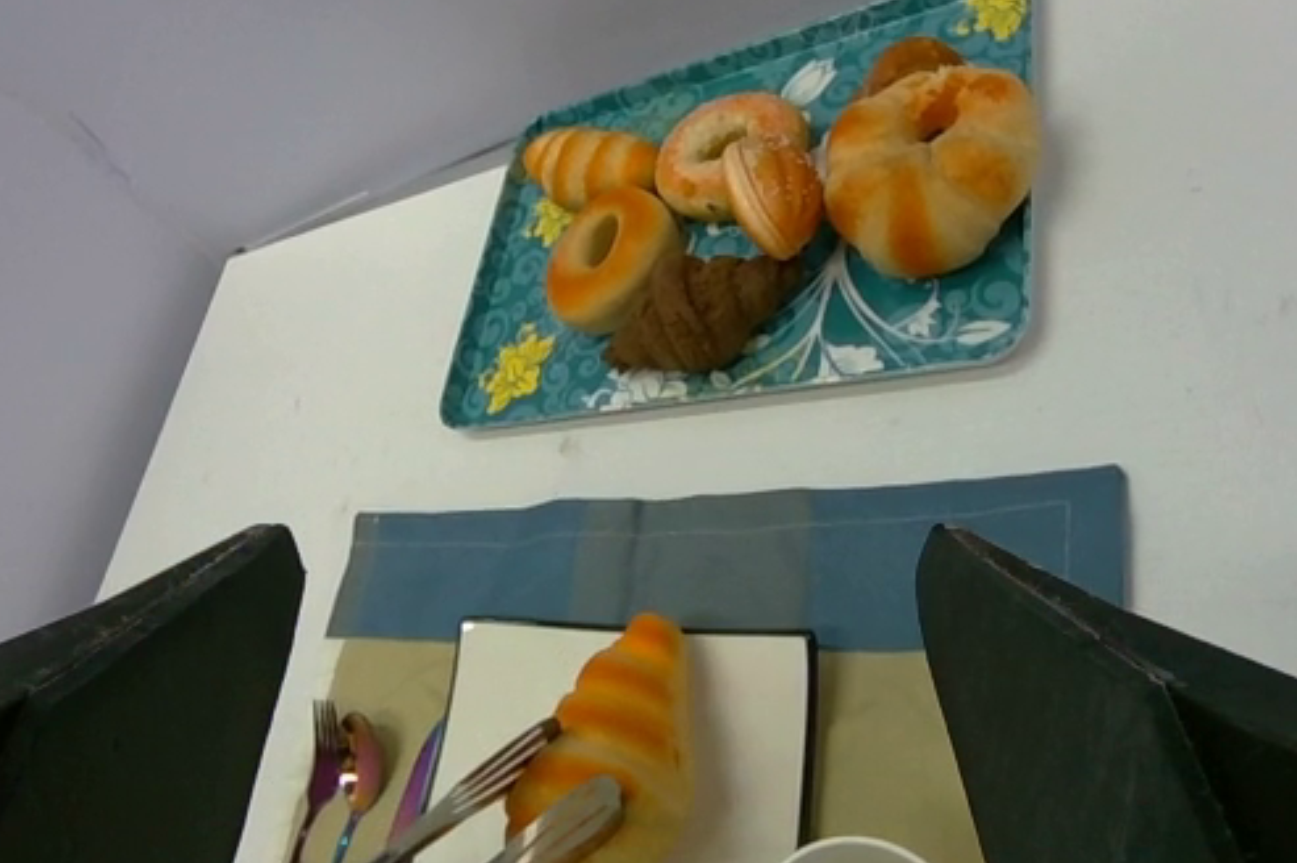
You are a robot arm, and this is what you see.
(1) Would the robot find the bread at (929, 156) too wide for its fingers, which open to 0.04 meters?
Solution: Yes
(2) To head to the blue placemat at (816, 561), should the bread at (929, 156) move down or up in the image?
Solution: Down
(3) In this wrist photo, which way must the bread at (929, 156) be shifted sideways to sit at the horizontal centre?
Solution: Left
